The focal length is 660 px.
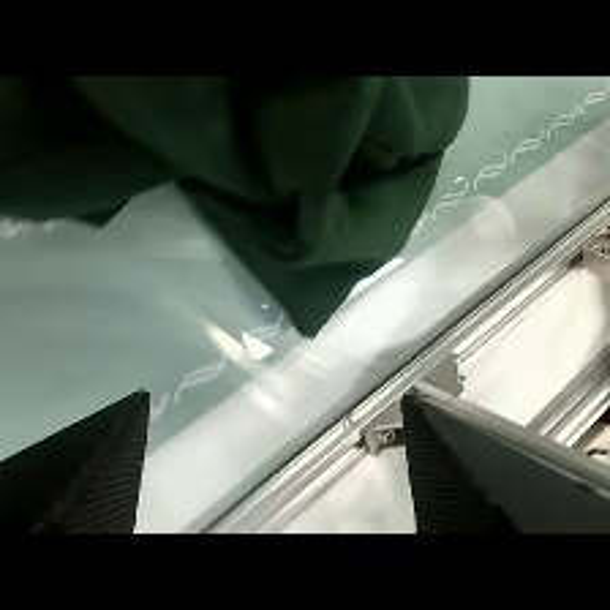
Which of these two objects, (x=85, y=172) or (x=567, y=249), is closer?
(x=85, y=172)

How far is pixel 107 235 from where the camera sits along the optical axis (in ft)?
0.88

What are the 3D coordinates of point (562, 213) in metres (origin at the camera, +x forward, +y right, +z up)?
(0.426, 0.181, 0.066)

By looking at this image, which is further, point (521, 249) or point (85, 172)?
point (521, 249)

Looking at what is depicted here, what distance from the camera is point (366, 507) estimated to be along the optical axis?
0.38 meters

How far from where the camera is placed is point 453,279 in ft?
1.26

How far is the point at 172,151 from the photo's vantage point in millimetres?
207

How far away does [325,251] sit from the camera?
26.6 centimetres

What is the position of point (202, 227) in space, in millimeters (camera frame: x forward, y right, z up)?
(288, -36, 39)

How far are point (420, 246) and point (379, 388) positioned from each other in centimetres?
8.2

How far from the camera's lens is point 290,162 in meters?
0.21

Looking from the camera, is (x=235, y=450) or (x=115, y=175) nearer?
(x=115, y=175)

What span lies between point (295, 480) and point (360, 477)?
0.162 ft

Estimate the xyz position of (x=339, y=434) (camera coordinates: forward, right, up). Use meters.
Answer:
(0.353, 0.030, -0.064)

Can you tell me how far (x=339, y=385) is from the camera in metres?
0.35

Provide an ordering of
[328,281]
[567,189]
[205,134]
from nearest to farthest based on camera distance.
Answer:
[205,134] → [328,281] → [567,189]

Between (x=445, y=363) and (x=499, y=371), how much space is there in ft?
0.18

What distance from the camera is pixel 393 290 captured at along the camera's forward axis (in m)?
0.36

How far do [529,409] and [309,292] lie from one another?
21.4cm

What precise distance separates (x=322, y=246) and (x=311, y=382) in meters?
0.10

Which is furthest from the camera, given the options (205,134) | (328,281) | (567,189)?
(567,189)

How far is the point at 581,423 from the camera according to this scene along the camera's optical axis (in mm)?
429

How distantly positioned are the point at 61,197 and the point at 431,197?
20.9cm
